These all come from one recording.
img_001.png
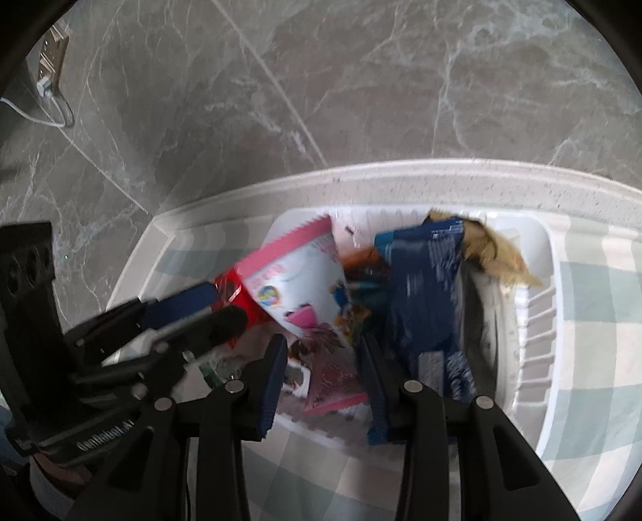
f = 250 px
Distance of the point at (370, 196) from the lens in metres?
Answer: Approx. 0.208 meters.
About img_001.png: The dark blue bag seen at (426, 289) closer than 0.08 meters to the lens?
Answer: No.
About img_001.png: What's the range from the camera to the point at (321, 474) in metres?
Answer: Approx. 0.137 meters.
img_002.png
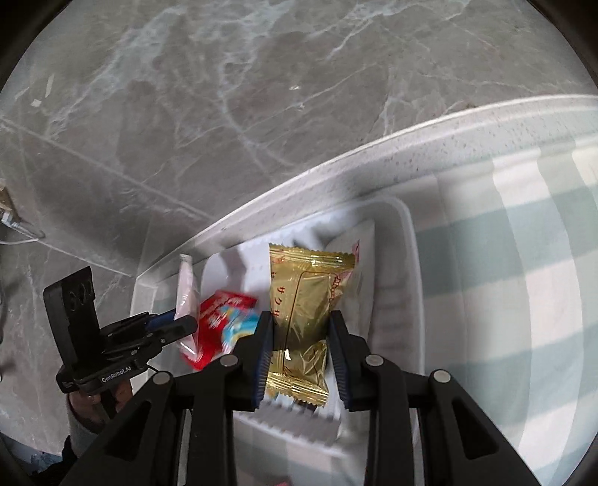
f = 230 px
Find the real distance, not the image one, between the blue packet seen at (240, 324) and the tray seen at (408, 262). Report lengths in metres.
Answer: Approx. 0.138 meters.
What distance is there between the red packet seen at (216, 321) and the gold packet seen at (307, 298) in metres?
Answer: Approx. 0.147 meters.
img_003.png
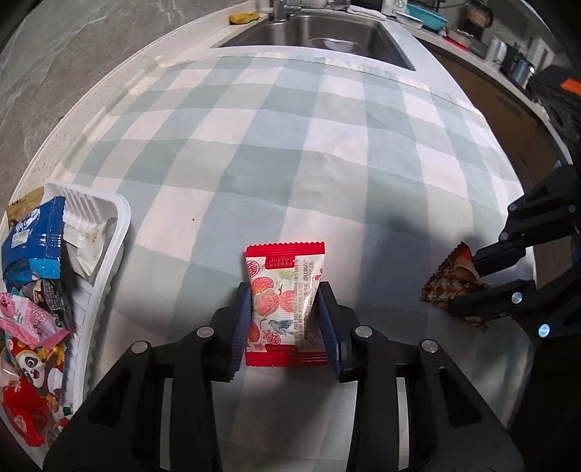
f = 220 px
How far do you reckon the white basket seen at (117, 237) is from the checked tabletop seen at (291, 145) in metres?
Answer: Approx. 0.147 meters.
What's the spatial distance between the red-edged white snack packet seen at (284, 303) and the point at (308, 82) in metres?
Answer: Approx. 0.248 meters.
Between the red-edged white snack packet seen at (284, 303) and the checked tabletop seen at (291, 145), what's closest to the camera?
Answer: The red-edged white snack packet.
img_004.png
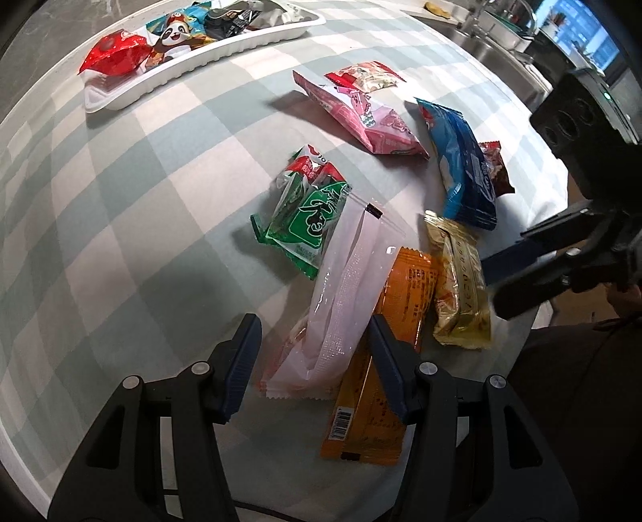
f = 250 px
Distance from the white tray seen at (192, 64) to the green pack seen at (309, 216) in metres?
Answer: Approx. 0.208 meters.
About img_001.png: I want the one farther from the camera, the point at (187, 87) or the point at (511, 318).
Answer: The point at (187, 87).
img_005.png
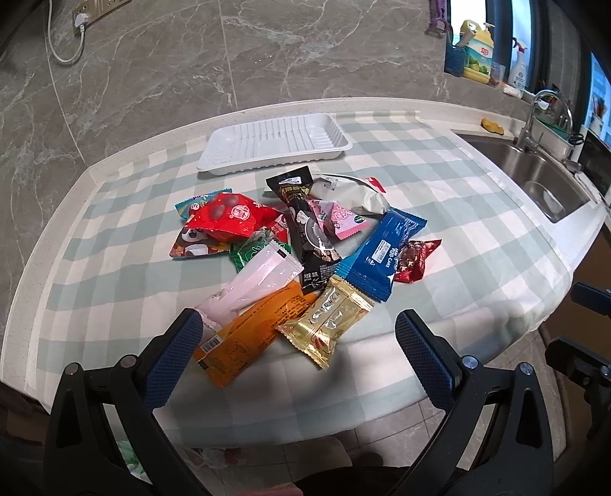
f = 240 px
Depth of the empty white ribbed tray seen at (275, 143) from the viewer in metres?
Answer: Approx. 0.472 meters.
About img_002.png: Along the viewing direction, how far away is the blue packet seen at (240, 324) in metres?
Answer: Approx. 0.181 meters.
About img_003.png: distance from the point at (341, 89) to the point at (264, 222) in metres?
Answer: Approx. 0.195 meters.
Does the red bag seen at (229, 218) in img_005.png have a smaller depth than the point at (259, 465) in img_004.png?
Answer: No.
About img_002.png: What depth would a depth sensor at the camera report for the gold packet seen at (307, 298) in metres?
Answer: Approx. 0.113 meters.
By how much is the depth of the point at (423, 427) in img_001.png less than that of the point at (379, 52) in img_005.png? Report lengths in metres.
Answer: 0.379 meters.
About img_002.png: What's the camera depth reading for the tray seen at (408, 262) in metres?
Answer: Approx. 0.134 meters.
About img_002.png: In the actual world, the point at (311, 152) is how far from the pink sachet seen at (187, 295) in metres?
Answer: Approx. 0.169 meters.
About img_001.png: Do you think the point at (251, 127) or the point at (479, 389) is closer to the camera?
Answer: The point at (479, 389).
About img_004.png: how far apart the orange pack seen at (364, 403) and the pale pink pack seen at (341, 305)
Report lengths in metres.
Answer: Approx. 0.048 meters.
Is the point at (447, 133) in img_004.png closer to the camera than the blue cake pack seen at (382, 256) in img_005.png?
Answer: Yes.
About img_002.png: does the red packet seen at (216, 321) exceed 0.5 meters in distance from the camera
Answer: No.
